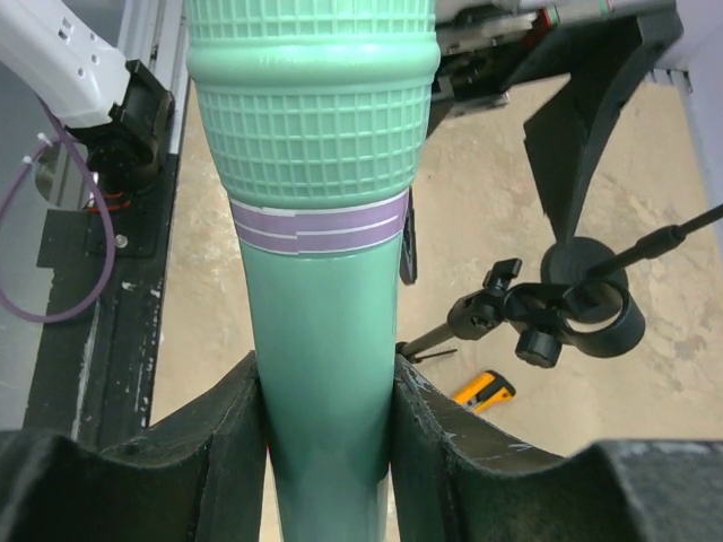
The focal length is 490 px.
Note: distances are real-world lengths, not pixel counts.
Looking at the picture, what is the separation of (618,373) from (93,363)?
581mm

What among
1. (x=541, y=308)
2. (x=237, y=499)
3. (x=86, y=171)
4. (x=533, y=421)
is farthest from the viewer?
(x=533, y=421)

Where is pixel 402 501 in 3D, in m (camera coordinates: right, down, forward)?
(0.009, 0.051, 0.109)

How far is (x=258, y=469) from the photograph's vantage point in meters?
0.107

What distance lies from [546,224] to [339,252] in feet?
1.953

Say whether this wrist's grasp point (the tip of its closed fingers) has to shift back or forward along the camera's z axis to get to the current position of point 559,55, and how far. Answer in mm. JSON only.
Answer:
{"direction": "forward", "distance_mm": 78}

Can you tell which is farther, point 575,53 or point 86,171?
point 86,171

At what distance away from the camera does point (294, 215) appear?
0.282 feet

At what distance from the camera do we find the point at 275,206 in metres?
0.085

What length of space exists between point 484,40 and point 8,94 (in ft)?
1.884

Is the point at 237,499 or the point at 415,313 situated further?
the point at 415,313

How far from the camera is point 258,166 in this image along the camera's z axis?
8.2cm

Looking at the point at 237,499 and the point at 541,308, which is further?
the point at 541,308

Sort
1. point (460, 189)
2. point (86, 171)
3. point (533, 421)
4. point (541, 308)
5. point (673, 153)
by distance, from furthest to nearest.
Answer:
point (673, 153) → point (460, 189) → point (533, 421) → point (86, 171) → point (541, 308)

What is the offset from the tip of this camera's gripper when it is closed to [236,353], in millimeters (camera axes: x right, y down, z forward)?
(-122, 59, 361)

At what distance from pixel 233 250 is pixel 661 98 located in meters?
0.660

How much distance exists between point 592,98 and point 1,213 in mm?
554

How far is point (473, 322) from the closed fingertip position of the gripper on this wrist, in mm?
120

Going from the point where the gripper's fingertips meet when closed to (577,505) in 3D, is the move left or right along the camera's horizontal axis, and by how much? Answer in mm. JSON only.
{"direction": "right", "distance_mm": 27}

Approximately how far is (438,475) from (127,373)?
480 mm

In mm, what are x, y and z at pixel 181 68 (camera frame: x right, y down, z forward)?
(-225, -253, 601)

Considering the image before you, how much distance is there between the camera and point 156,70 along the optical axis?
23.34 inches

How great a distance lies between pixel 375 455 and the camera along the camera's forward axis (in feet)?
0.390

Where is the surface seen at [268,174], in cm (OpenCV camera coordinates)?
(-1.6, -1.6, 8.2)

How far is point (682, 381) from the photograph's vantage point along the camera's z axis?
0.600 meters

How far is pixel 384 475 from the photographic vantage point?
0.415ft

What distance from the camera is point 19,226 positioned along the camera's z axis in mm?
498
